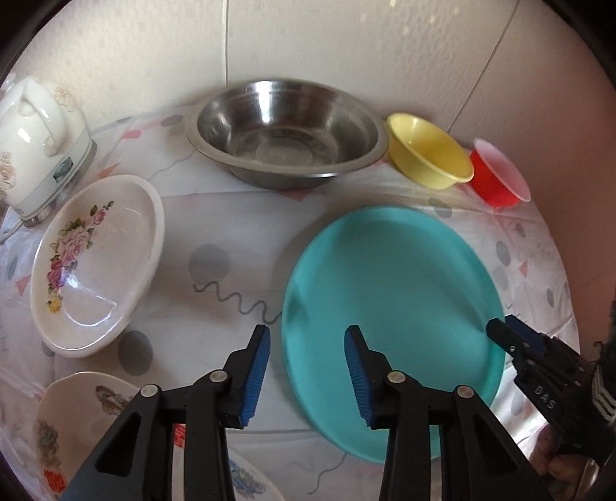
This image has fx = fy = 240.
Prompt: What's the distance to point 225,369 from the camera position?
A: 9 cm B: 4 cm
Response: A

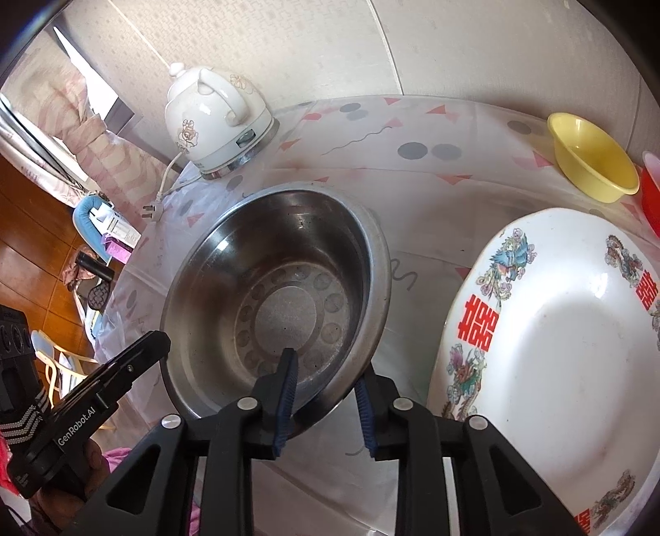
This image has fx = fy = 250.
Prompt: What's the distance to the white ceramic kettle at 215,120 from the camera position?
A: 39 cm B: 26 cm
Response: B

